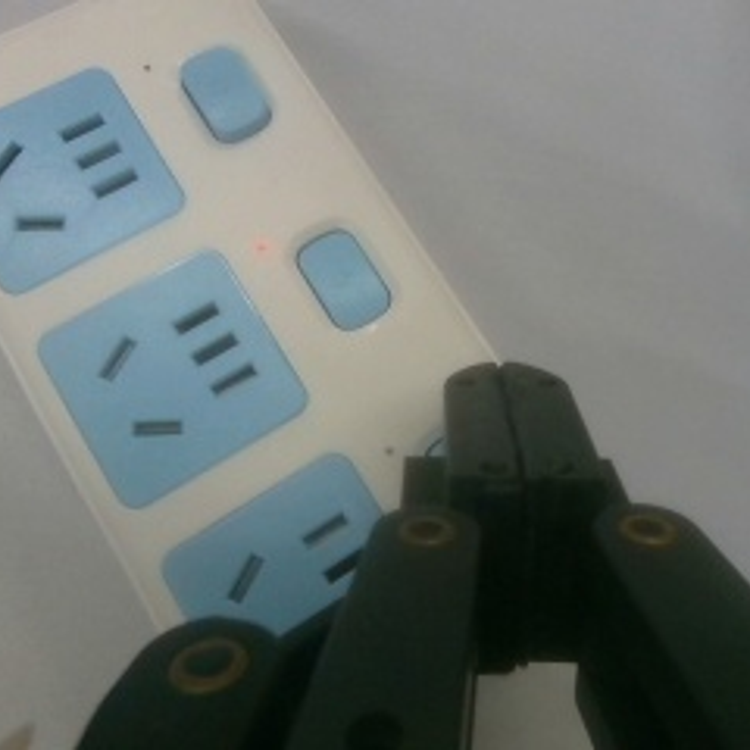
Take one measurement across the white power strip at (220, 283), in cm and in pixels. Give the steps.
Real span ≈ 6.8 cm
Edges: (28, 393), (381, 192)
Span in pixels = √((381 − 28)² + (393 − 192)²) = 406 px
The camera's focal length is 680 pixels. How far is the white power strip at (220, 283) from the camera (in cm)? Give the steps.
Distance = focal length × real span ÷ span in pixels = 680 × 6.8 ÷ 406 = 11.4 cm
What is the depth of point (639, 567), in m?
0.065
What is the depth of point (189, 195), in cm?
11.9
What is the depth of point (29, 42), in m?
0.123
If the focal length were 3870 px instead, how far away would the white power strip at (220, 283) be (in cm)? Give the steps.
Distance = focal length × real span ÷ span in pixels = 3870 × 6.8 ÷ 406 = 64.8 cm
